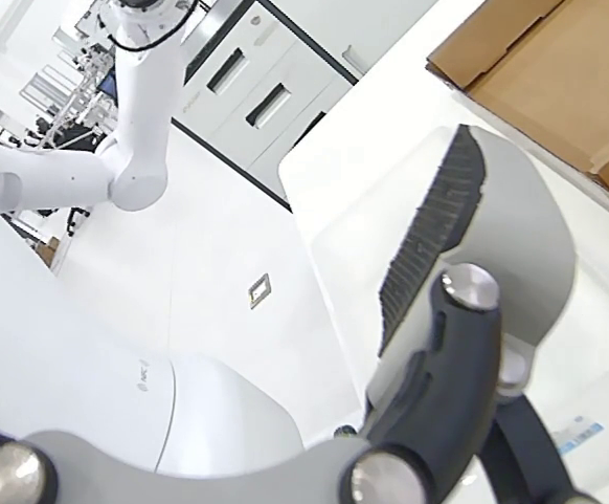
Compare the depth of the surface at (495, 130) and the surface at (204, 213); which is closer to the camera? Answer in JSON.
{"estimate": "surface at (495, 130)"}
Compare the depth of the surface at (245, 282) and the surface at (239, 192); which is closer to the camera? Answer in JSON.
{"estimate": "surface at (245, 282)"}
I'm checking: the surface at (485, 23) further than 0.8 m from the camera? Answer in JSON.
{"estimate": false}
